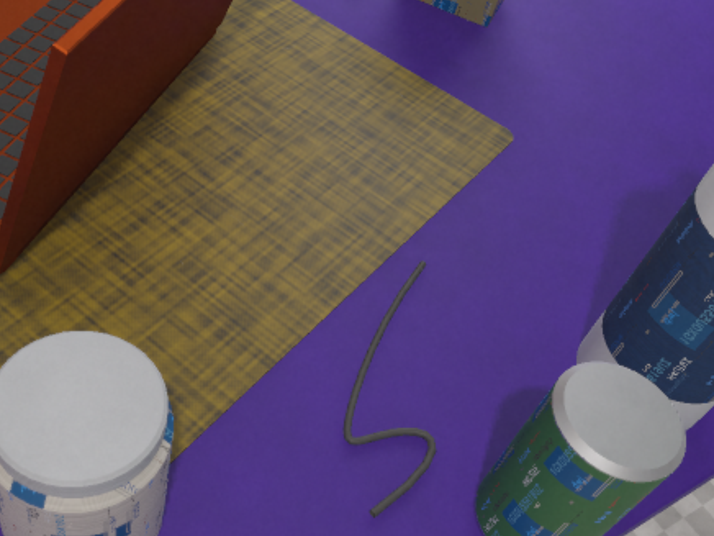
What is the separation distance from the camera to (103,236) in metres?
0.579

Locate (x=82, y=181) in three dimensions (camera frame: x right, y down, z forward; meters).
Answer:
(-0.199, -0.063, 0.601)

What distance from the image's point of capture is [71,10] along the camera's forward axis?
0.713 metres

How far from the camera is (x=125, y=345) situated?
39.1 cm

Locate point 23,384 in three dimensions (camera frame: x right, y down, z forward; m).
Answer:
(-0.148, 0.052, 0.366)

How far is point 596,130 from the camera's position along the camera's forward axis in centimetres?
78.3

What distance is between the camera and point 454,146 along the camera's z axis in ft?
2.376

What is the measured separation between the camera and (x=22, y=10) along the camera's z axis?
700 millimetres

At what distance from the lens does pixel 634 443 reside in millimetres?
417

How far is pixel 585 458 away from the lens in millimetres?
410

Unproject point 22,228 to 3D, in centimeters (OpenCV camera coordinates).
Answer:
(-20.9, -2.5, 51.3)

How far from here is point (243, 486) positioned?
487mm
